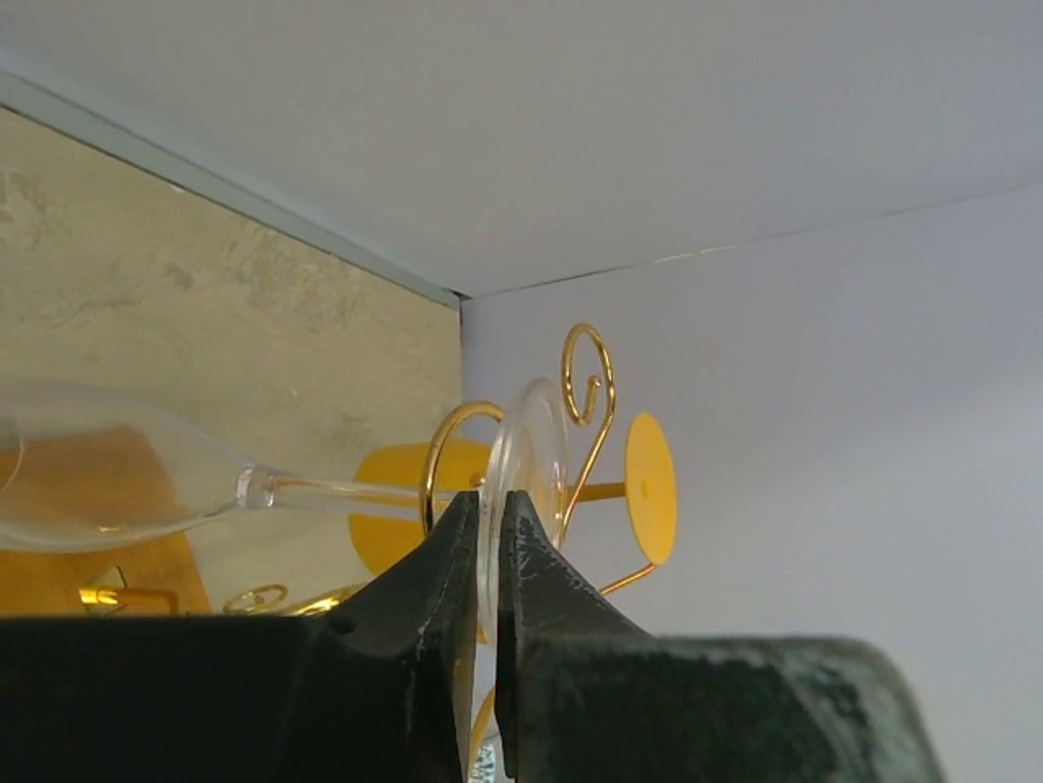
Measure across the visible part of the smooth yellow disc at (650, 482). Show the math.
Physical size ≈ 7.3 cm
Endpoints: (650, 415), (650, 560)
Size in pixels = 560 - 415 = 145 px
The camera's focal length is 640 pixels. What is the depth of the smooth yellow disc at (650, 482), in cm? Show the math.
Distance = focal length · physical size / size in pixels = 640 · 7.3 / 145 = 32.2 cm
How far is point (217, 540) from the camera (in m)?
0.478
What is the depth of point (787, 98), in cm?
47.2
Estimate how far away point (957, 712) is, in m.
0.615
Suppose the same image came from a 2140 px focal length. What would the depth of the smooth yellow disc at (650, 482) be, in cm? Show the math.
Distance = focal length · physical size / size in pixels = 2140 · 7.3 / 145 = 107.7 cm
